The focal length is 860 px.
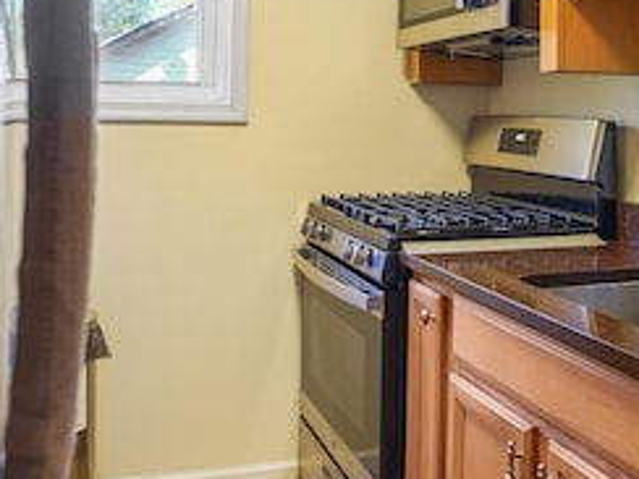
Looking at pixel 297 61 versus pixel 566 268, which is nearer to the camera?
pixel 566 268

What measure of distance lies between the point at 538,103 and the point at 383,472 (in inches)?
47.1

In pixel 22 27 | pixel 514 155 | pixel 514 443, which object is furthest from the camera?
pixel 514 155

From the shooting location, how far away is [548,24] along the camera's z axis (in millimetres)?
1977

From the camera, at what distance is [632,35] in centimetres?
201

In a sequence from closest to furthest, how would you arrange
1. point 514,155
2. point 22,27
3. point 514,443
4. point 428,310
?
point 22,27 < point 514,443 < point 428,310 < point 514,155

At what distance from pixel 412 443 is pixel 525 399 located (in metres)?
0.57

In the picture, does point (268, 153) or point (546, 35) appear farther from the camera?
point (268, 153)

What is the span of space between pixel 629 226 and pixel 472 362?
2.26ft

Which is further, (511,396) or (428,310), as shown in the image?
(428,310)

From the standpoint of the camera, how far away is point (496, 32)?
2146 millimetres

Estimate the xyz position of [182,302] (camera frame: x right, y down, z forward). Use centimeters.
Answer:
(-43, 19, 279)

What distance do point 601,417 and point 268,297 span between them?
5.38ft

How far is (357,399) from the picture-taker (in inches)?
90.9

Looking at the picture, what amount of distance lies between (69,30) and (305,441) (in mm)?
2379

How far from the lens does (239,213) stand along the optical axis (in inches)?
110

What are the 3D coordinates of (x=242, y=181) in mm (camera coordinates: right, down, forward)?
(-242, -190, 2771)

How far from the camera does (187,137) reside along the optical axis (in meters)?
2.71

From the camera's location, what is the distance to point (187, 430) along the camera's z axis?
2844 millimetres

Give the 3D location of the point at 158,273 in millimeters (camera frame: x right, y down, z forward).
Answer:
(-497, 97, 2757)

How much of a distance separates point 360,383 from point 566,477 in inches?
35.1

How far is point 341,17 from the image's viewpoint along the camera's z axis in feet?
9.11

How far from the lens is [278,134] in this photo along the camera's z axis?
9.10 ft
